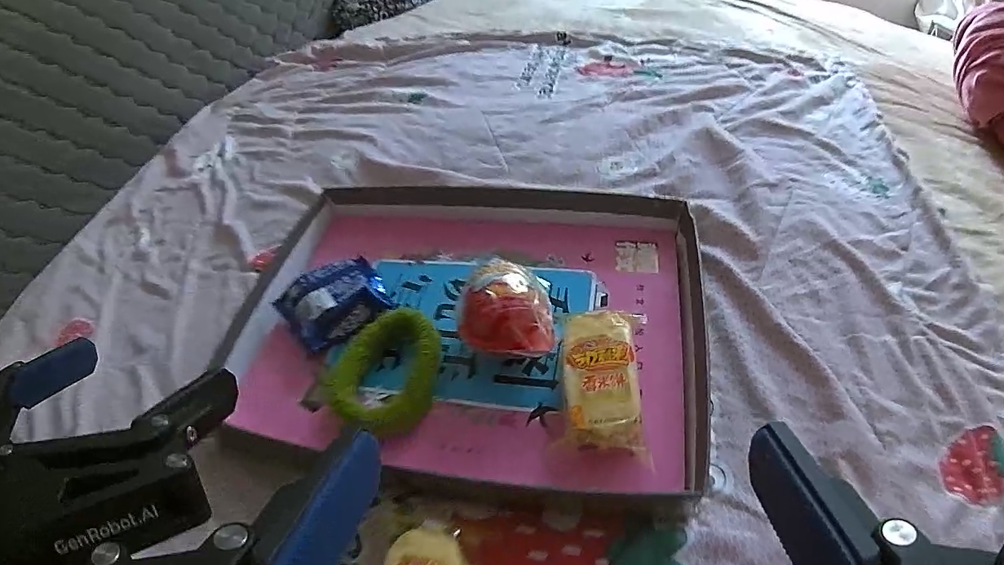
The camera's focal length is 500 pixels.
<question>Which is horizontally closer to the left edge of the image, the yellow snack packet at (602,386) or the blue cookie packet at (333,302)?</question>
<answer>the blue cookie packet</answer>
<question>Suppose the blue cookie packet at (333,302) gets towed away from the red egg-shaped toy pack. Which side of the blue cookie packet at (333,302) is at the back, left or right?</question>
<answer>right</answer>
